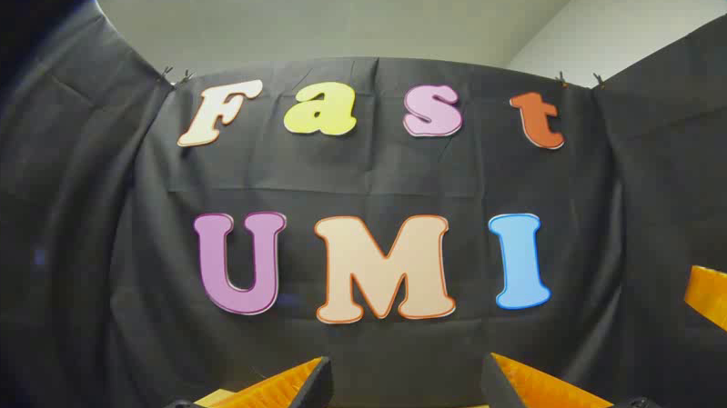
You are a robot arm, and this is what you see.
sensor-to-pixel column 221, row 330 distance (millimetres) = 670
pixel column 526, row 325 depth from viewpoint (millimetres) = 601
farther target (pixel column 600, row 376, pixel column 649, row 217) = pixel column 649, row 217
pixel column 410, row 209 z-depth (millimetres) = 724
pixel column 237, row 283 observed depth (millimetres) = 695
